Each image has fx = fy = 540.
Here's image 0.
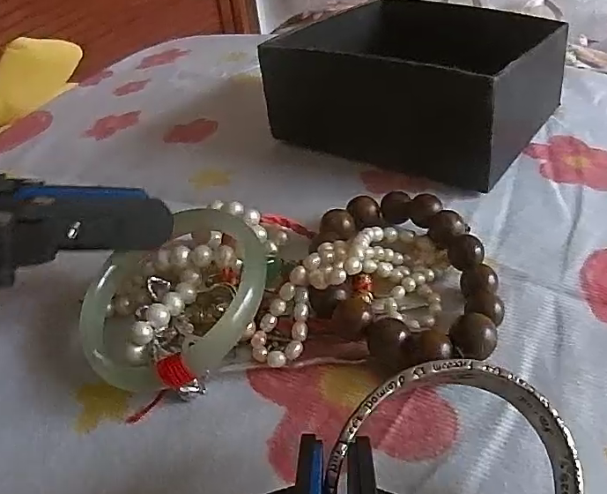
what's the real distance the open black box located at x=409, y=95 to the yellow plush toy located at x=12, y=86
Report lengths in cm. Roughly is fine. about 64 cm
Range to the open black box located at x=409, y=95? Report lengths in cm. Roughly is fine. about 23 cm
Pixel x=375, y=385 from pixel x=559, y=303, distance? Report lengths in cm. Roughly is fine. about 7 cm
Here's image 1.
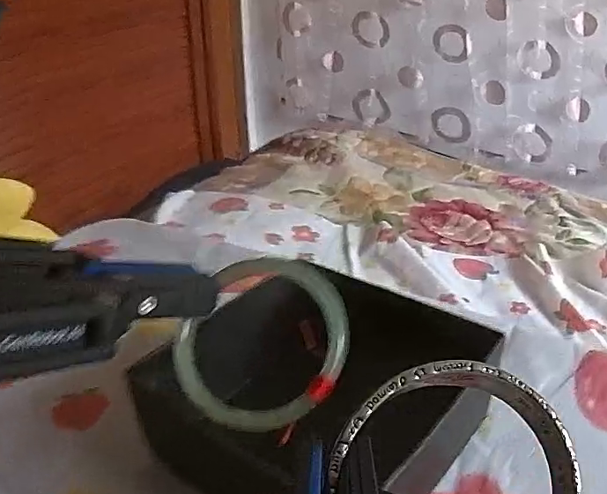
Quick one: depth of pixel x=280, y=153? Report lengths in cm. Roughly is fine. about 137 cm
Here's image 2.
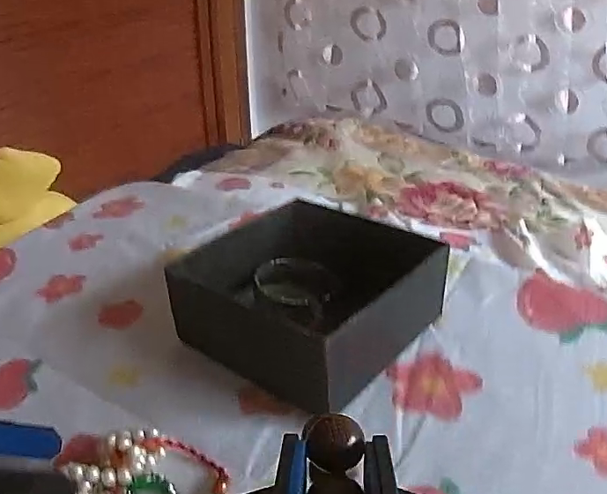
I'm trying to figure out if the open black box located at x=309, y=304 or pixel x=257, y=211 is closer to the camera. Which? the open black box located at x=309, y=304
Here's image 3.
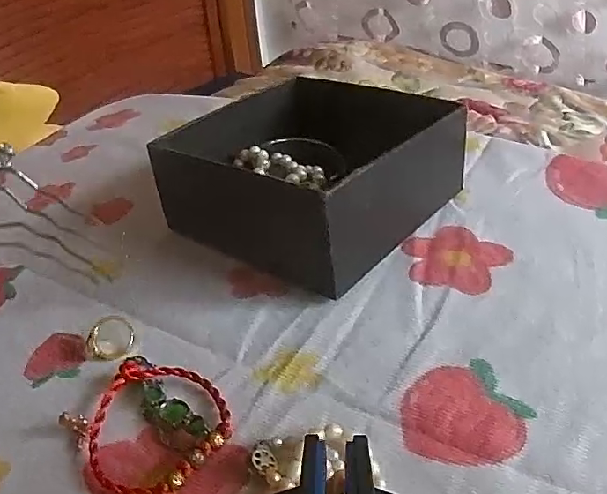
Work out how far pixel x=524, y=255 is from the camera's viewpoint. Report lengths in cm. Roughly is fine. about 26 cm
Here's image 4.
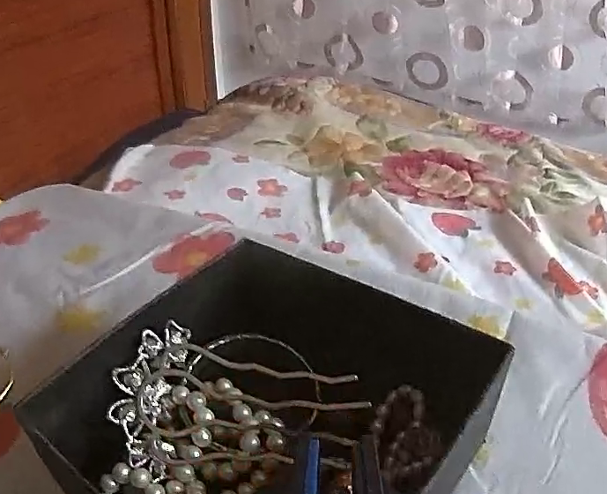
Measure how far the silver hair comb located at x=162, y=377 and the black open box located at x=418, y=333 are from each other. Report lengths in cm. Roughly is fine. about 10 cm
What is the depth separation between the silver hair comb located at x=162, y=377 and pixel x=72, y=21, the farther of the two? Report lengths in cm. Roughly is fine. about 75 cm
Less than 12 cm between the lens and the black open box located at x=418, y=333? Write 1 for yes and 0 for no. 0
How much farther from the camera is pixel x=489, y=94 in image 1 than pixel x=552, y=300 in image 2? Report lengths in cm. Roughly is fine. 151 cm
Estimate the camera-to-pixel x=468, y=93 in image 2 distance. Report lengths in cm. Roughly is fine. about 200 cm
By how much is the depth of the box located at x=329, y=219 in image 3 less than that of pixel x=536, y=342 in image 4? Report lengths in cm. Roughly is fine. 4 cm
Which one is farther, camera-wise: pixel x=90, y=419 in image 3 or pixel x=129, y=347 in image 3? pixel x=129, y=347 in image 3
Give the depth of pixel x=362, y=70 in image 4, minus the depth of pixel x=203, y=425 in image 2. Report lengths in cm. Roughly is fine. 174 cm
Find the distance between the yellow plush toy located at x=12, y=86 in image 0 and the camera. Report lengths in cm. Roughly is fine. about 65 cm
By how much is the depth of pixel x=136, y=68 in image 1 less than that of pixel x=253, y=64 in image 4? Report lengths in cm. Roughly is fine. 108 cm
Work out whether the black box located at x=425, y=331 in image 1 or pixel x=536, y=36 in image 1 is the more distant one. pixel x=536, y=36 in image 1
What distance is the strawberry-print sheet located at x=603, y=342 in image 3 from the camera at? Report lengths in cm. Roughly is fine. about 21 cm
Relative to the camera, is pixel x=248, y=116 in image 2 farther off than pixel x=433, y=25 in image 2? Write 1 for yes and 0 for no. 1
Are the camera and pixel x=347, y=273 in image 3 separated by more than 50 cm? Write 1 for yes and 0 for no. 0
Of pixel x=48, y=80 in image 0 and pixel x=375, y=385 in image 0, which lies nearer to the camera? pixel x=375, y=385 in image 0
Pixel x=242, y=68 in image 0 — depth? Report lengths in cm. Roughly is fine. about 42 cm
